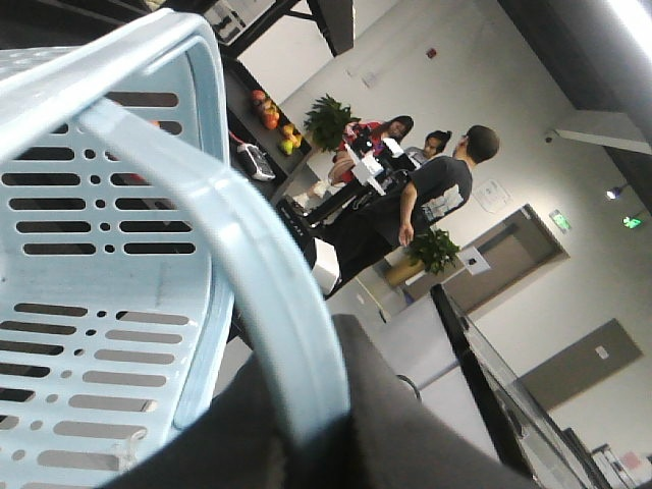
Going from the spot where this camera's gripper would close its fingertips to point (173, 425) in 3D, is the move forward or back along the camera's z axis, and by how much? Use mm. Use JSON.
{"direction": "forward", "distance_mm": 143}

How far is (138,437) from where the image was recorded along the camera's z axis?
0.254 metres

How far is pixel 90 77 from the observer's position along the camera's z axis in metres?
0.134

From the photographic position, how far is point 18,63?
0.180m

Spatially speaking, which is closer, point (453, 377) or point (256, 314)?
point (256, 314)

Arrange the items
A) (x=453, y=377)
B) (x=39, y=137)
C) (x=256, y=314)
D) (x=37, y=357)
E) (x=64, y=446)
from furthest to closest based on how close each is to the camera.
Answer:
(x=453, y=377), (x=37, y=357), (x=64, y=446), (x=39, y=137), (x=256, y=314)

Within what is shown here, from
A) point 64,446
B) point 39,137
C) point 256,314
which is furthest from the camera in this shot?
point 64,446

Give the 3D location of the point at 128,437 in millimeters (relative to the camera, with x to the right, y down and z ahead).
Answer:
(-91, 106, 253)

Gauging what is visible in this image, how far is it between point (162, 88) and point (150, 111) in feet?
0.055

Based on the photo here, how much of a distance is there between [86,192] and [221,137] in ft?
0.293

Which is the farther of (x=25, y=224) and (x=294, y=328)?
(x=25, y=224)

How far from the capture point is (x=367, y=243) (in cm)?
299.7

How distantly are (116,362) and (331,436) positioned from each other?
24.2 centimetres

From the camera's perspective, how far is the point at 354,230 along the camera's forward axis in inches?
118.30

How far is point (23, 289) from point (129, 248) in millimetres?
71

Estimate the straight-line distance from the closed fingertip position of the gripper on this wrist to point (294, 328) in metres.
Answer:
0.039

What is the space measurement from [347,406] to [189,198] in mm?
47

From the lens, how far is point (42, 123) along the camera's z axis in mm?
110

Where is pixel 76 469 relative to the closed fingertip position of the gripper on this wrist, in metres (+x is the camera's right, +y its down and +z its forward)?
(-0.110, 0.084, 0.117)

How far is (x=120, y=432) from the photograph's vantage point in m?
0.256

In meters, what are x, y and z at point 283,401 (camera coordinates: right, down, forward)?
(-0.005, 0.028, 0.080)

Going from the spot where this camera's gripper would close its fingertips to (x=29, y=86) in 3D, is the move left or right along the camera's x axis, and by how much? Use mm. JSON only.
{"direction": "left", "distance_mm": 68}

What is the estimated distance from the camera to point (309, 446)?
0.259 feet

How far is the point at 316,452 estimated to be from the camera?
0.078 metres

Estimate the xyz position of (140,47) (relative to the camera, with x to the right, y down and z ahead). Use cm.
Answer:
(-5.9, -6.0, 17.2)

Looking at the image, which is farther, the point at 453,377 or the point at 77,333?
the point at 453,377

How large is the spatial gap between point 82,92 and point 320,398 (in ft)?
0.316
